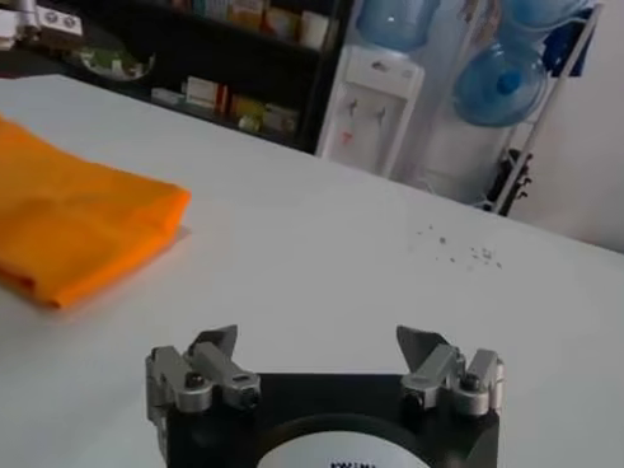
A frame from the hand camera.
the spot at pixel (498, 344) distance to camera: 376 millimetres.
viewer distance to the spot at pixel (388, 52): 1469 millimetres.
lens-to-spot at pixel (155, 254) distance: 363 millimetres.
the spot at pixel (145, 38) compared to the spot at pixel (256, 164), nearer: The spot at pixel (256, 164).
farther one between the spot at pixel (134, 445) and the spot at pixel (351, 328): The spot at pixel (351, 328).
